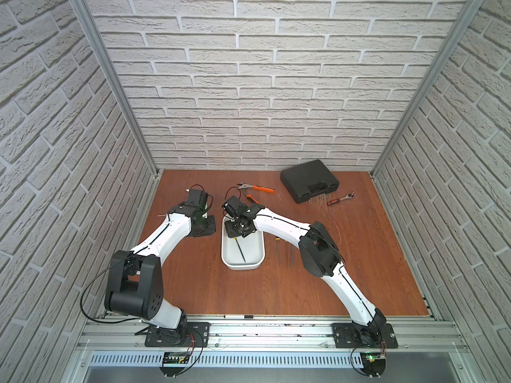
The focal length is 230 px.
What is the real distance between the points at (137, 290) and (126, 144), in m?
0.76
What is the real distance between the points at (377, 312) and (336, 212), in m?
0.48
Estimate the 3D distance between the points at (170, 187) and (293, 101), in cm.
71.8
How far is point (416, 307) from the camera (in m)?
0.82
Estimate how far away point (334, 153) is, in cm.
118.8
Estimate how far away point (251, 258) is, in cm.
91.9
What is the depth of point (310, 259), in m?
0.59
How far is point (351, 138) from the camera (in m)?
1.12
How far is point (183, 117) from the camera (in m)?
1.03
